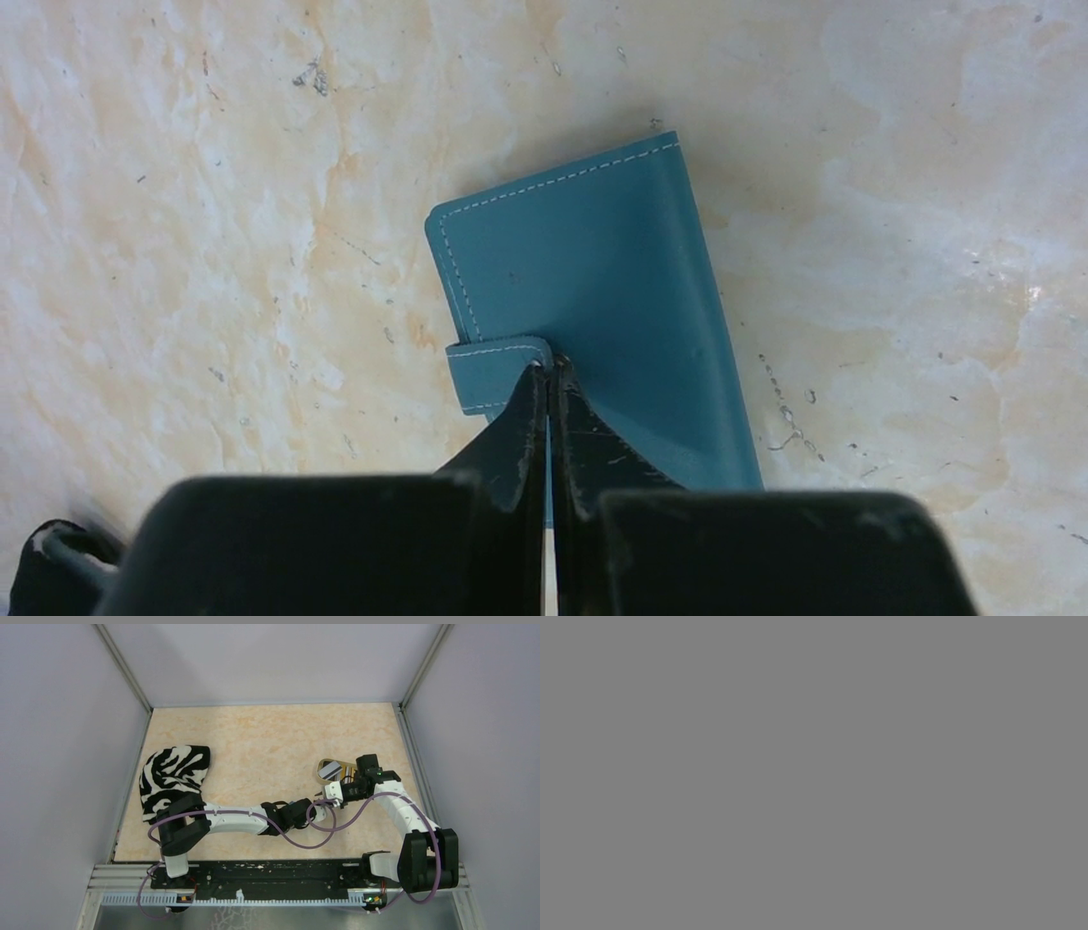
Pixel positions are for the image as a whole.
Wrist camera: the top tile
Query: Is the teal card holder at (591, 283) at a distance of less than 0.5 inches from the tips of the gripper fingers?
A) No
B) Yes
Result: A
